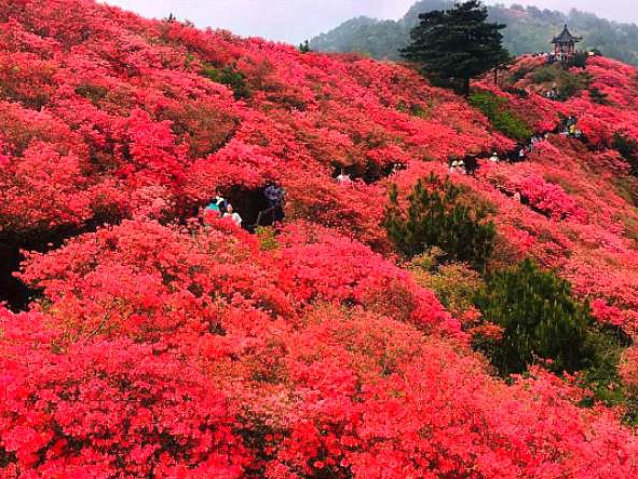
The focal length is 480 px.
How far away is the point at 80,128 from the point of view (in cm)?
1330

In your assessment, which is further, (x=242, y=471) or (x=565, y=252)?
(x=565, y=252)

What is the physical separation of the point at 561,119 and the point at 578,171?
1015 centimetres

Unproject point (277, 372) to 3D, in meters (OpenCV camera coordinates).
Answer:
(-0.65, 2.10, 7.53)

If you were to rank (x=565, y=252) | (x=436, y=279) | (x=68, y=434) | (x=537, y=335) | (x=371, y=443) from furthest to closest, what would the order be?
(x=565, y=252)
(x=436, y=279)
(x=537, y=335)
(x=371, y=443)
(x=68, y=434)

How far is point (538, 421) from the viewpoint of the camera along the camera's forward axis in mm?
7621

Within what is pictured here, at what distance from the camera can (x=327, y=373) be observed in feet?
24.0

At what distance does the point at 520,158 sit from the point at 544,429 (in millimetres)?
25042

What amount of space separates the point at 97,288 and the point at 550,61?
6674cm

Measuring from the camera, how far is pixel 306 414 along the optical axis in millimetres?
6596

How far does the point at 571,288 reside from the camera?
14.4 meters

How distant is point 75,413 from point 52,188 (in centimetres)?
625

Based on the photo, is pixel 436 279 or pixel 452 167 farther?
pixel 452 167

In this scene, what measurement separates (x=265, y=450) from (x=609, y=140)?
40.2m

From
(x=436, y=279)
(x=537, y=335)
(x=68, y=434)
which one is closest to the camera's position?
(x=68, y=434)

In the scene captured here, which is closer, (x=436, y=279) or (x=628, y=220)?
(x=436, y=279)

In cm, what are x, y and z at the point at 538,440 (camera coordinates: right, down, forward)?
(320, 294, 701)

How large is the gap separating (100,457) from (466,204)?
15.1m

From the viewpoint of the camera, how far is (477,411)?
23.3 ft

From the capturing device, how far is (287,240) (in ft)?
41.4

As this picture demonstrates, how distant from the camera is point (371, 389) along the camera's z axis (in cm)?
723

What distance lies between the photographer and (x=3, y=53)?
15170 mm

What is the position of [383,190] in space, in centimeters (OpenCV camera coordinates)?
(245, -185, 1813)
